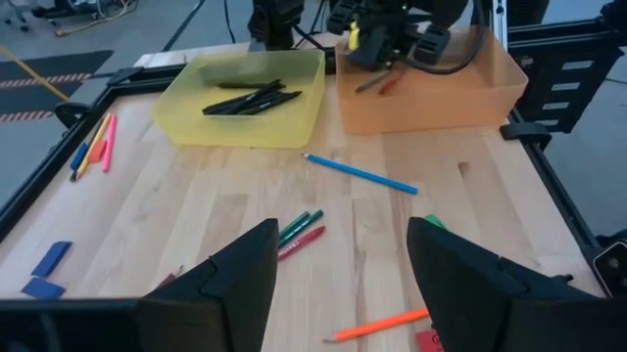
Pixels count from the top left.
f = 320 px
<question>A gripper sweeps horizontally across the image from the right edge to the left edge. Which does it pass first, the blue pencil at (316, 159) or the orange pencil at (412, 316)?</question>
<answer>the orange pencil</answer>
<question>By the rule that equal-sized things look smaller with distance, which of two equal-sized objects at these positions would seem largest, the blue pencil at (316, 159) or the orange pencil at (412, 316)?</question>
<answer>the orange pencil</answer>
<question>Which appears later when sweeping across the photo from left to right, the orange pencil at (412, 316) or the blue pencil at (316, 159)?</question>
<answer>the orange pencil</answer>
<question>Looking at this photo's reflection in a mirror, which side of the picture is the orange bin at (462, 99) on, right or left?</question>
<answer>left</answer>
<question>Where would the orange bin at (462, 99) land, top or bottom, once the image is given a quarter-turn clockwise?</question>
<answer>bottom</answer>
